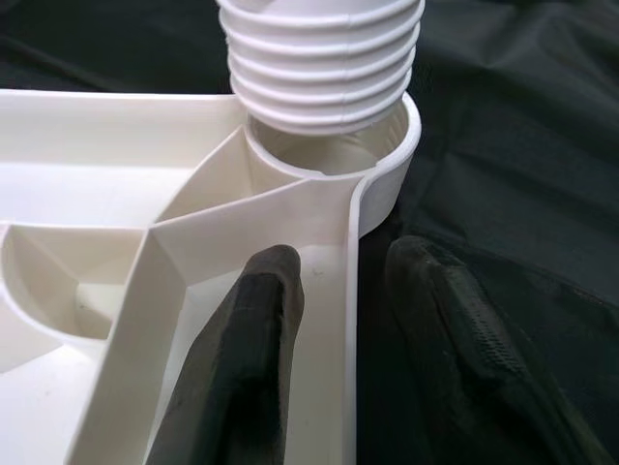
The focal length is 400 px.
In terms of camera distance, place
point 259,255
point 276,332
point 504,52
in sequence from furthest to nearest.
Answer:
point 504,52
point 259,255
point 276,332

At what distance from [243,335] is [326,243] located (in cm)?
8.2

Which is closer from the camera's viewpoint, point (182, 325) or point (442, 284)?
point (442, 284)

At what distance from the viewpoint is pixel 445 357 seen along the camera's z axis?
0.061 metres

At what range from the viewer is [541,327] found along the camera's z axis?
12.6 centimetres

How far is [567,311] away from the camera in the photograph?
129 mm

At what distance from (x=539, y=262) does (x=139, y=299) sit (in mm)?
134

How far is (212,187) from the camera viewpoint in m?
0.146

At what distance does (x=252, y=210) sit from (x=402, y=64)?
6.1 cm

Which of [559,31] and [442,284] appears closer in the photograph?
[442,284]

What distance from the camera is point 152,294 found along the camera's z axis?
0.123 meters

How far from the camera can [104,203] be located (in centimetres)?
16.5

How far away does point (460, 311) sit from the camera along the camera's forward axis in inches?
2.53

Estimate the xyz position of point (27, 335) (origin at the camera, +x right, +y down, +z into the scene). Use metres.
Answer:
(-0.087, 0.032, 0.120)

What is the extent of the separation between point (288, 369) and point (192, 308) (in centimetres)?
8.2

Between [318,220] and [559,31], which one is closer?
[318,220]

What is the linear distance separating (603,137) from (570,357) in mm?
100

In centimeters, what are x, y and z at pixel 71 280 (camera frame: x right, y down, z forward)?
(-8.6, 1.8, 14.1)

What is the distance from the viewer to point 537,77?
18.2 cm

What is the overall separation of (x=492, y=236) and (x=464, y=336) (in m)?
0.096

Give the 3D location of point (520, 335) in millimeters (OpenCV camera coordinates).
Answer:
(34, 17, 64)

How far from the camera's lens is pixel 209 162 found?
0.143 meters

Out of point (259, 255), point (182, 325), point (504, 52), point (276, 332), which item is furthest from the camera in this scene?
point (504, 52)
